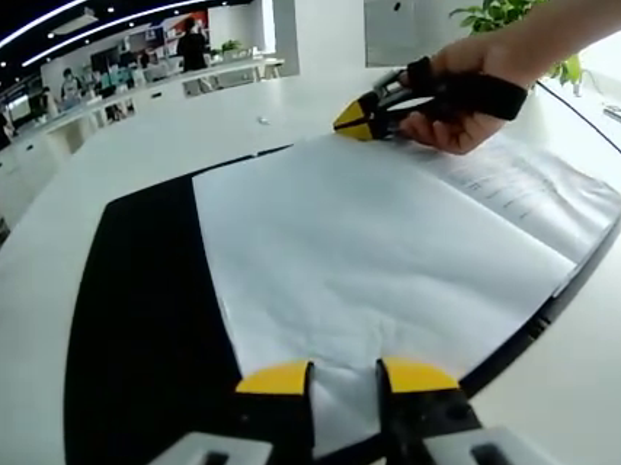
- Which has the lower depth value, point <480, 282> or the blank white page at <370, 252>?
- Point <480, 282> is closer to the camera.
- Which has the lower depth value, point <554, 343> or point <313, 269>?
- Point <554, 343> is closer to the camera.
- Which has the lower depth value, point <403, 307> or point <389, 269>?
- Point <403, 307> is closer to the camera.
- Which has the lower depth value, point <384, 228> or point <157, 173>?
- Point <384, 228> is closer to the camera.
